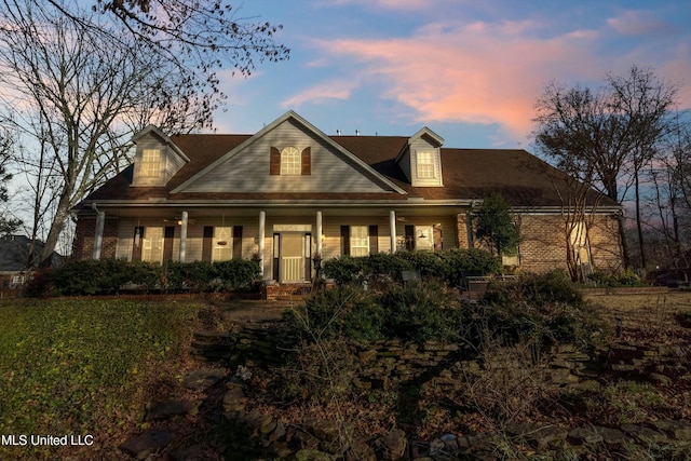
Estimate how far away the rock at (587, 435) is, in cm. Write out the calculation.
Endpoints: (567, 436), (602, 436)
Physical size ≈ 35.7 cm
Size in pixels = 602 - 567 = 35 px
Focal length ≈ 370 px
Depth = focal length * physical size / size in pixels = 370 * 35.7 / 35 = 377.4 cm
